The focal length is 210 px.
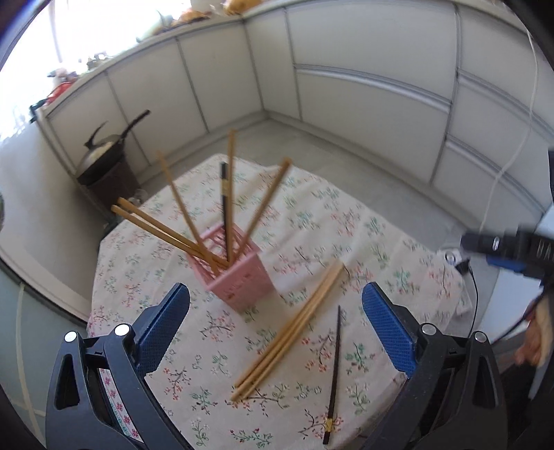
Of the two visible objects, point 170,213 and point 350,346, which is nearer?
point 350,346

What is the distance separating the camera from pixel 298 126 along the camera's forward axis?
3.717ft

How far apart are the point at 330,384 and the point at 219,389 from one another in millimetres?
147

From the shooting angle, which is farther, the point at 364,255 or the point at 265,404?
the point at 364,255

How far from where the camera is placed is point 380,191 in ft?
2.48

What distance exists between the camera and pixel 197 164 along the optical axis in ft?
3.63

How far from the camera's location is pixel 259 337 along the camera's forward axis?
0.26m

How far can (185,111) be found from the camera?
99.3 centimetres

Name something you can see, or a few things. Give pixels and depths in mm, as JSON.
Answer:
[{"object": "stand", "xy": [117, 186], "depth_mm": 759}, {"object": "pink lattice holder", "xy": [239, 277], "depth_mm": 236}, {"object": "floral tablecloth", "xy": [346, 221], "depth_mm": 362}]

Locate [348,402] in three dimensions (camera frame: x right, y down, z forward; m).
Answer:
(0.087, 0.216, 0.183)

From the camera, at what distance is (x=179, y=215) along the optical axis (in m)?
0.44

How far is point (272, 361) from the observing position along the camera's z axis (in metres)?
0.23

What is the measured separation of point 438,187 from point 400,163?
0.584 ft

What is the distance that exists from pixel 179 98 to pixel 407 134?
1099 mm

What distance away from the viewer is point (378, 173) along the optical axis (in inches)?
32.23

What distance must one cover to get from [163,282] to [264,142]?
979 mm

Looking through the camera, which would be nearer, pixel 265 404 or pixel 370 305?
pixel 370 305

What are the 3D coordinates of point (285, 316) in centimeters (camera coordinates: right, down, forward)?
(1.1, 12.5, 27.6)
